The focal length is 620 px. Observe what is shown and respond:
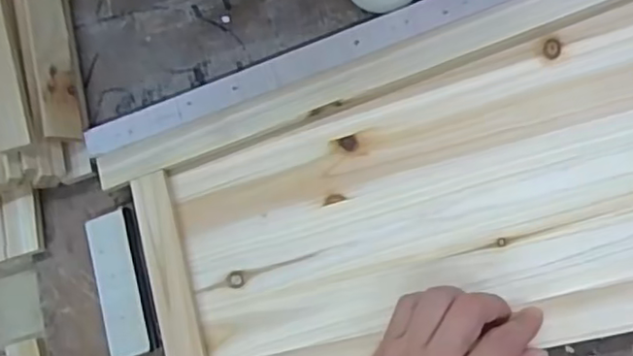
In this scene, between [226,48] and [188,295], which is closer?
[188,295]

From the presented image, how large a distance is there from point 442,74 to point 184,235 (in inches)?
8.84

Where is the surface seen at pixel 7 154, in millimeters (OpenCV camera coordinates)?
(-240, -17, 483)

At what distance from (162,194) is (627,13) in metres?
0.36

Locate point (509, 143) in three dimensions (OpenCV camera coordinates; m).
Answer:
(0.136, -0.024, 0.437)

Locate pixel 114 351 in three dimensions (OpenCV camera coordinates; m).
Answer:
(-0.151, 0.131, 0.452)

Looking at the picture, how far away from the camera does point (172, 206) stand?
1.529 feet

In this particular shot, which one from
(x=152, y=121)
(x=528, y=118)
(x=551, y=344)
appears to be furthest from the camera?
(x=152, y=121)

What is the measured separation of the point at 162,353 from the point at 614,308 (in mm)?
317

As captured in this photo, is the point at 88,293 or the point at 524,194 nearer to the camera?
the point at 524,194

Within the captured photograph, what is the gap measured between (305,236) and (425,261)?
3.51 inches

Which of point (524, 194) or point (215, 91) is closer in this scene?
point (524, 194)

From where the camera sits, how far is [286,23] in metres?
0.50

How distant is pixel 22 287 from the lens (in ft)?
1.65

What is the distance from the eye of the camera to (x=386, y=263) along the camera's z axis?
17.20 inches

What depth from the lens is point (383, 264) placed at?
0.44 metres

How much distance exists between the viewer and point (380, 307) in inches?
16.82

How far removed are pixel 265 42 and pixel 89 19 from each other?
15.7 centimetres

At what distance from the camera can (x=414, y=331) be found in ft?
1.22

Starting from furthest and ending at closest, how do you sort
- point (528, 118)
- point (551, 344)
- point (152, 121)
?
1. point (152, 121)
2. point (528, 118)
3. point (551, 344)

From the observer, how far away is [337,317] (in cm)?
43.0

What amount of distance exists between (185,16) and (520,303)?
1.139ft

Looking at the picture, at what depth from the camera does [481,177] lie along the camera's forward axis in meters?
0.43
